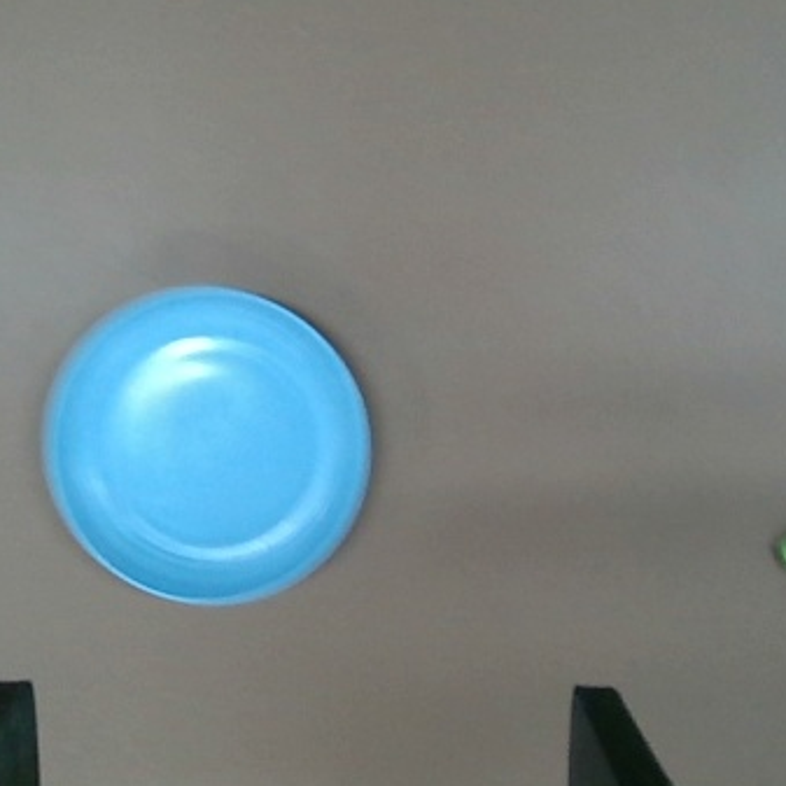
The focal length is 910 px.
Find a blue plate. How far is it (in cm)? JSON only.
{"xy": [204, 441], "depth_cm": 58.7}
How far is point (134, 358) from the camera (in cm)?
57.7
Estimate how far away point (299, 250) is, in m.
0.58
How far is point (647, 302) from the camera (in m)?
0.59
